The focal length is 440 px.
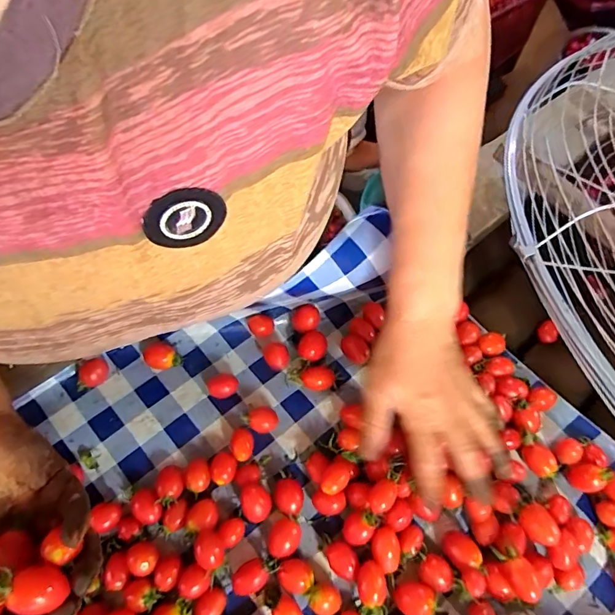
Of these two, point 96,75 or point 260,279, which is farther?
point 260,279

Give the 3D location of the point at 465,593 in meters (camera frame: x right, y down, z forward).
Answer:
(0.124, 0.227, 0.324)

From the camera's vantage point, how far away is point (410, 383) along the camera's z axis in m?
0.35

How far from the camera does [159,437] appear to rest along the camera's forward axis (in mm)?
397

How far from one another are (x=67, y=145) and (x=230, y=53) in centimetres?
7.4

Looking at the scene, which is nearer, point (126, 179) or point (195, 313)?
point (126, 179)

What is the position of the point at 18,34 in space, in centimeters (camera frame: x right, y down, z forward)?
(-9.5, -8.8, 15.7)

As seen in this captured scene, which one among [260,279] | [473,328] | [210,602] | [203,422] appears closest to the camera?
[260,279]

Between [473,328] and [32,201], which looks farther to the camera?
[473,328]

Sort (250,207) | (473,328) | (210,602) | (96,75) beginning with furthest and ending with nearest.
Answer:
1. (473,328)
2. (210,602)
3. (250,207)
4. (96,75)

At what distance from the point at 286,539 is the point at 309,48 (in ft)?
1.10

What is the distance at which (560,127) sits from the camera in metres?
0.66

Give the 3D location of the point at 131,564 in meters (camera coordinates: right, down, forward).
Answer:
(-0.139, 0.205, 0.330)

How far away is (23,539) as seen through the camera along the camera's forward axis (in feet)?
0.88

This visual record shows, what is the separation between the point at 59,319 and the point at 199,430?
204mm

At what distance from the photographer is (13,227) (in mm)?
195

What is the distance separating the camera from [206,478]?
37.1cm

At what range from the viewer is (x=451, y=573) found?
0.34 metres

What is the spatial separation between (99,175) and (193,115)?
1.79 inches

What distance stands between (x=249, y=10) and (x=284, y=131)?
0.142 ft

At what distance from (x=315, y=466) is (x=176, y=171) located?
10.95 inches

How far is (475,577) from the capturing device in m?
0.33

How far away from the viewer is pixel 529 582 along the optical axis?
318 millimetres
